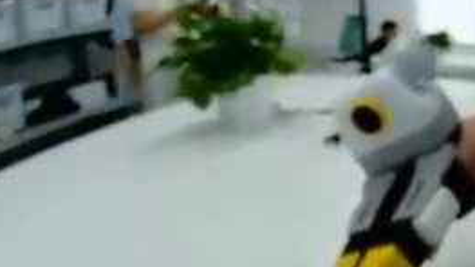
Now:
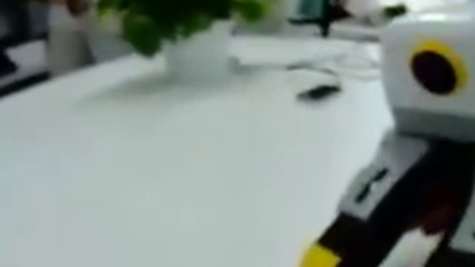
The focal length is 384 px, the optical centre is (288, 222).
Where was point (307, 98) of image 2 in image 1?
[331, 142]
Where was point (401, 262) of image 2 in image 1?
hidden
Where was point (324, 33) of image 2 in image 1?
[365, 68]
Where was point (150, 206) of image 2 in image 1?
[206, 226]
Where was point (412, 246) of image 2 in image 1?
hidden
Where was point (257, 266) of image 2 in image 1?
[269, 260]
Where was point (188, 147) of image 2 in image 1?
[234, 184]
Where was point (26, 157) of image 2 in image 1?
[110, 192]
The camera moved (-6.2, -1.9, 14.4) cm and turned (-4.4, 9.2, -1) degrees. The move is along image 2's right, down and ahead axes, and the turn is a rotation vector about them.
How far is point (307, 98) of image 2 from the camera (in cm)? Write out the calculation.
Match in image 1: (331, 142)
Lens distortion: too large to triangulate
Estimated depth ≈ 58.1 cm
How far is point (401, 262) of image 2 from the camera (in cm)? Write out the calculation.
Match in image 1: hidden, so can't triangulate
Estimated depth ≈ 24.2 cm
